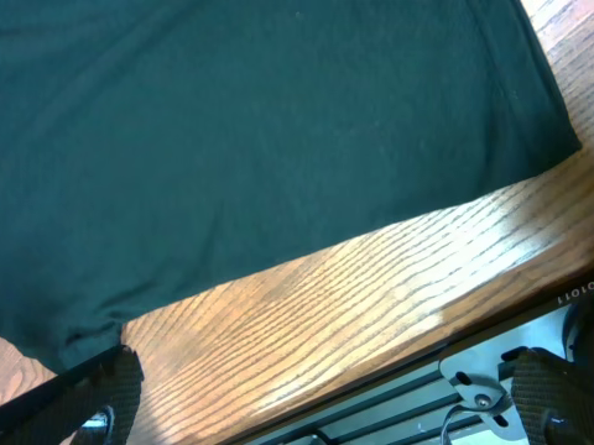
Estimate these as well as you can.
how much further does the gripper need to advance to be level with the garment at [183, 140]
=> 200mm
Where do I need to move, side to side and up and down, to be pointing at the garment?
=> Left: 99mm, up: 8mm
